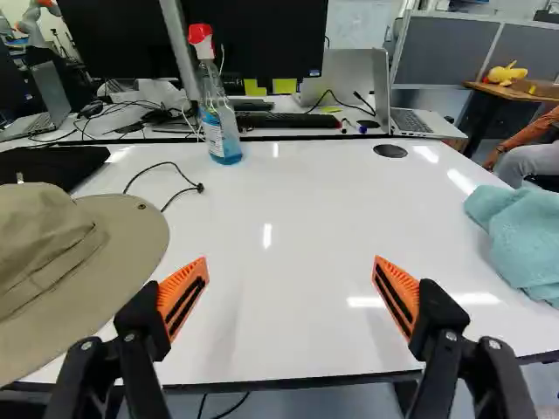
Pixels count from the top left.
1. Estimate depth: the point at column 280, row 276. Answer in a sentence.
From the lens, the point at column 280, row 276 is about 273 millimetres away.
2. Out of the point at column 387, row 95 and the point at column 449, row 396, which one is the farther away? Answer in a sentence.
Comparing the point at column 387, row 95 with the point at column 449, row 396, the object at greater depth is the point at column 387, row 95.
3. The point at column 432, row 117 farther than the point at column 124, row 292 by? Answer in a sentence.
Seen from the camera, the point at column 432, row 117 lies further off than the point at column 124, row 292 by about 532 millimetres.
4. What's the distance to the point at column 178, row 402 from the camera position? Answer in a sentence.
Looking through the camera, the point at column 178, row 402 is about 649 millimetres away.
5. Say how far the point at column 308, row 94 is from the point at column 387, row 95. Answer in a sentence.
The point at column 308, row 94 and the point at column 387, row 95 sit about 348 millimetres from each other.
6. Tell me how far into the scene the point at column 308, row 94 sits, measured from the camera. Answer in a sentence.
Seen from the camera, the point at column 308, row 94 lies at a depth of 884 millimetres.
